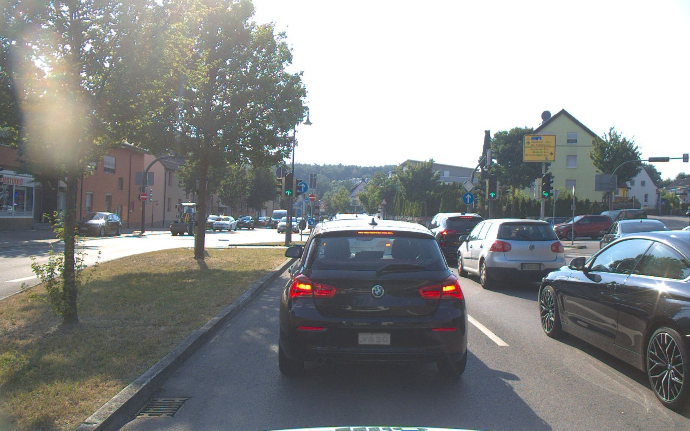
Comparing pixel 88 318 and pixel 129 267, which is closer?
pixel 88 318

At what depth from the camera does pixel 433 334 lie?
4807 mm

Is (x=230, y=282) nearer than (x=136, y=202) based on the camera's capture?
Yes

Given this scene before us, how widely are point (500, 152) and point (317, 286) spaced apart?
50877 mm

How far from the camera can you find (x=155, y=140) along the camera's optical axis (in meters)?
15.7

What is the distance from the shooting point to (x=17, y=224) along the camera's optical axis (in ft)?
115

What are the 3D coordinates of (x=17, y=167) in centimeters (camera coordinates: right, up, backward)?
(-1977, 250, -3446)

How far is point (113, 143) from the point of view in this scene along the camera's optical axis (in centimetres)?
746

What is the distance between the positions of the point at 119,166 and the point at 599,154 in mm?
45842

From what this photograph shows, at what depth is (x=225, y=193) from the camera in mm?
75656

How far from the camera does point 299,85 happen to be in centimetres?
1657

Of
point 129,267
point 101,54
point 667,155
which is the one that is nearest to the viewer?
point 101,54

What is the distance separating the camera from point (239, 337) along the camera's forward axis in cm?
711

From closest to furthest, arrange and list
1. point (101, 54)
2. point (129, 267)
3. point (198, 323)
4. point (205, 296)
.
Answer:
point (101, 54) < point (198, 323) < point (205, 296) < point (129, 267)

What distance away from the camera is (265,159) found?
670 inches

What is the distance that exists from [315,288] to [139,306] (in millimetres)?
4087

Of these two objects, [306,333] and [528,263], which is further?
[528,263]

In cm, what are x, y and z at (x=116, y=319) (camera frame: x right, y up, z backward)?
(-300, -131, -742)

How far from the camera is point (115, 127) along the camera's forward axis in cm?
623

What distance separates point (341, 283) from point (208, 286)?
6.72 metres

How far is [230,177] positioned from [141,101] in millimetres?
58175

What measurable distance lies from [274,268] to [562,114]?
62.0m

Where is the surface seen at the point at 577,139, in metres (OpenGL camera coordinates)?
(26.98, 8.23, -68.99)
